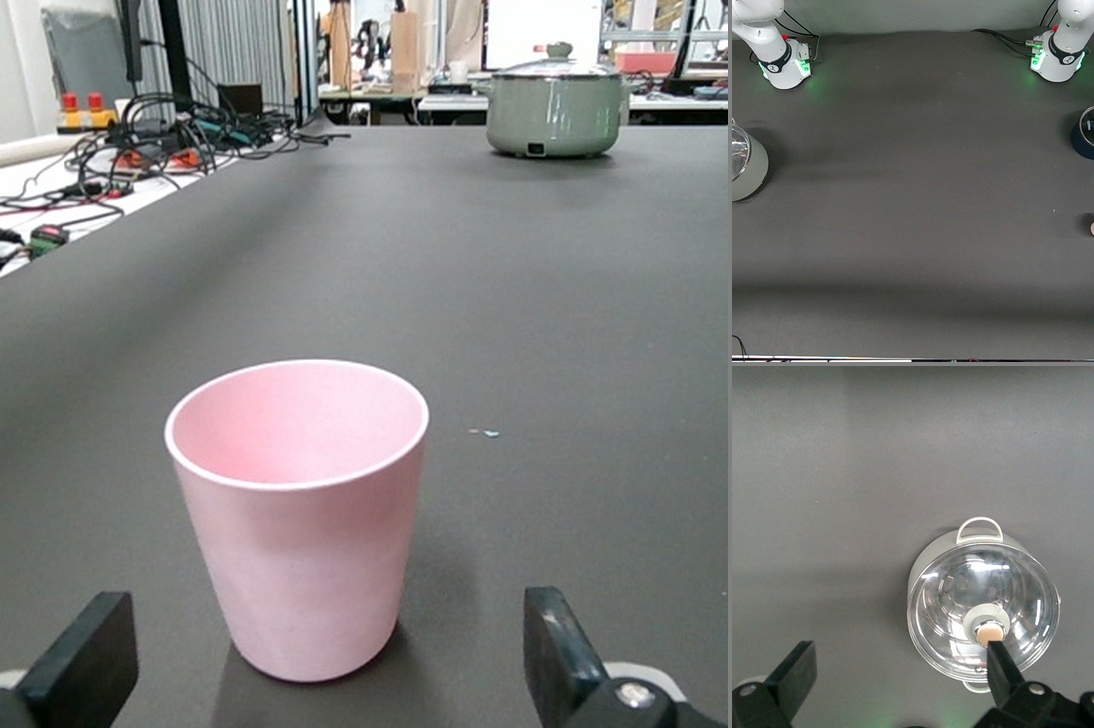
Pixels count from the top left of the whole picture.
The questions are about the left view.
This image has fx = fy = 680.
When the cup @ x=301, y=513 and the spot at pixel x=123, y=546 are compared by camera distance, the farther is the spot at pixel x=123, y=546.
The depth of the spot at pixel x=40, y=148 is 1.500 metres.
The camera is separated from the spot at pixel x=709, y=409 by 0.359 metres.
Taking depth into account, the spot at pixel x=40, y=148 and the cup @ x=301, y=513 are 1.590 metres apart.
